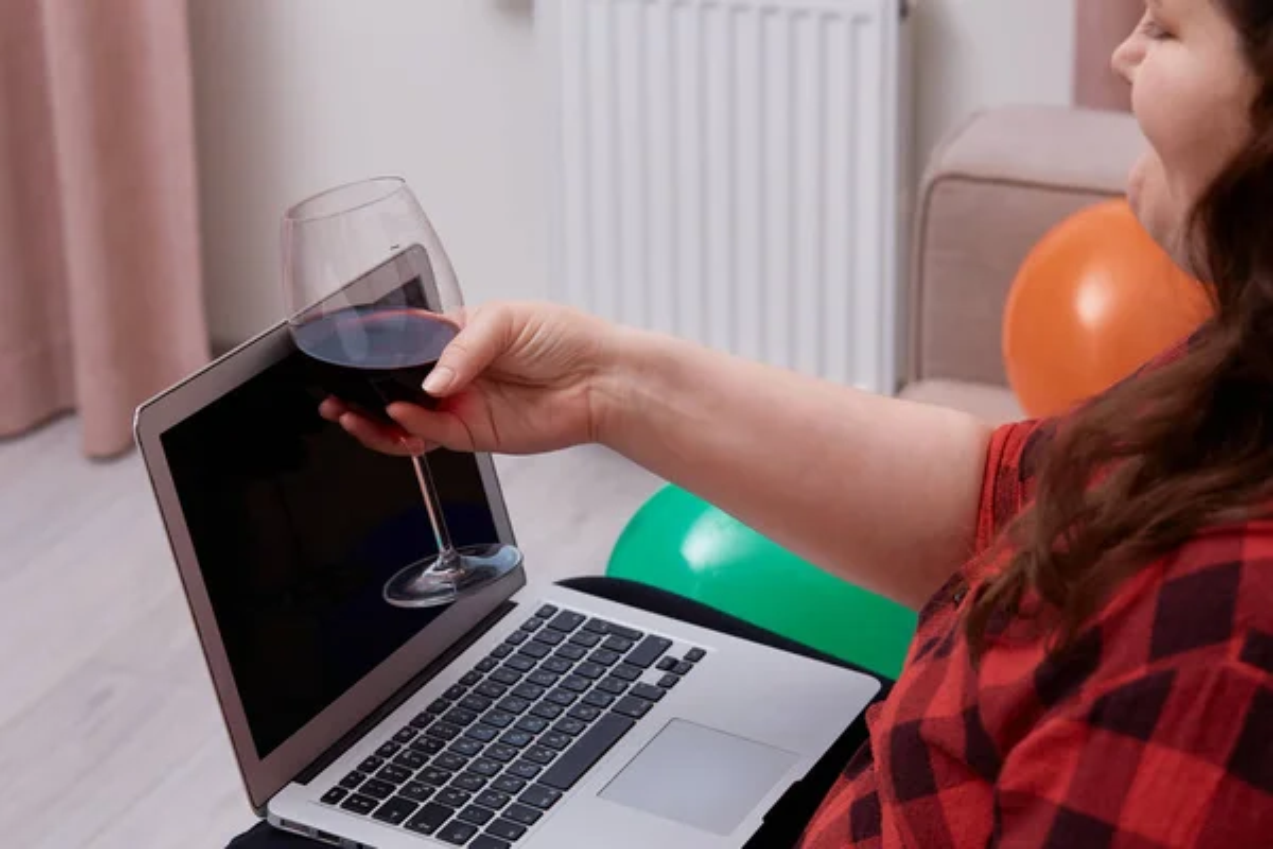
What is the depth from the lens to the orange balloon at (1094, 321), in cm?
227.5
